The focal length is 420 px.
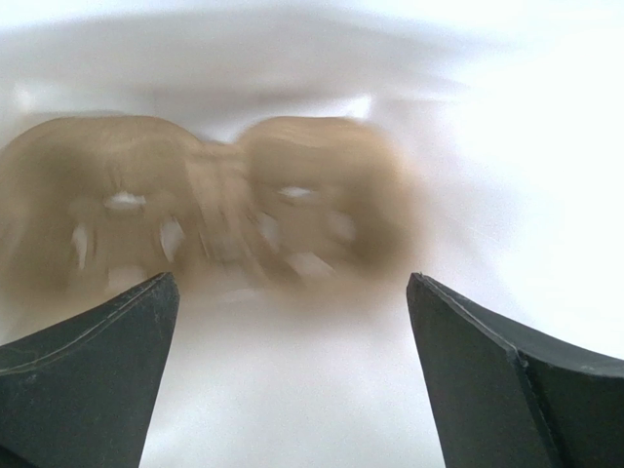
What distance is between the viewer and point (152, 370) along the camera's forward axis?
0.396ft

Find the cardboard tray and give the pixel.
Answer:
(197, 205)

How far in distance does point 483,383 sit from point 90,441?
0.084 meters

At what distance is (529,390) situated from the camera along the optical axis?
7.3 centimetres

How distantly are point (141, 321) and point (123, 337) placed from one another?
0.038 ft

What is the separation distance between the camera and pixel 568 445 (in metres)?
0.065

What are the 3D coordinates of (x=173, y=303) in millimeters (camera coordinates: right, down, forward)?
(-48, 24, 142)

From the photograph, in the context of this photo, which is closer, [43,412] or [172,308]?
[43,412]

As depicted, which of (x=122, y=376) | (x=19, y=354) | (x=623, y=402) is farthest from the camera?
(x=122, y=376)

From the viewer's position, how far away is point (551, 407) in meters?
0.067

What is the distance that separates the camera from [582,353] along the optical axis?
8.1 cm

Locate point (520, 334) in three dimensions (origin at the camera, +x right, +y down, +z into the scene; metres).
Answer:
(0.044, 0.021, 0.090)

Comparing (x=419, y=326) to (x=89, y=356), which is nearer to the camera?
(x=89, y=356)

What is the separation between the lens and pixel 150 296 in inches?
4.68

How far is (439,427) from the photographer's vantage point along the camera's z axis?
11.9 cm

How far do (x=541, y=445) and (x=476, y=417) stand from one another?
0.025m

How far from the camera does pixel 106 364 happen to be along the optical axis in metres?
0.092

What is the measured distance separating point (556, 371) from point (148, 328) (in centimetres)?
9.9
